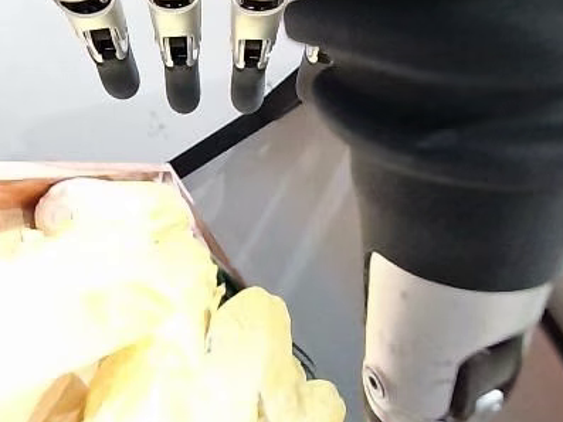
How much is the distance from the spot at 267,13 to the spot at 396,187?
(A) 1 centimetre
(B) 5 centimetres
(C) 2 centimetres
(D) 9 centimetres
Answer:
(D) 9 centimetres
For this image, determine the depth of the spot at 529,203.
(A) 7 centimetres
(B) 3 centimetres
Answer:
(A) 7 centimetres
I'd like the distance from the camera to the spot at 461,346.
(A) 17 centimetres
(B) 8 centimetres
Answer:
(B) 8 centimetres
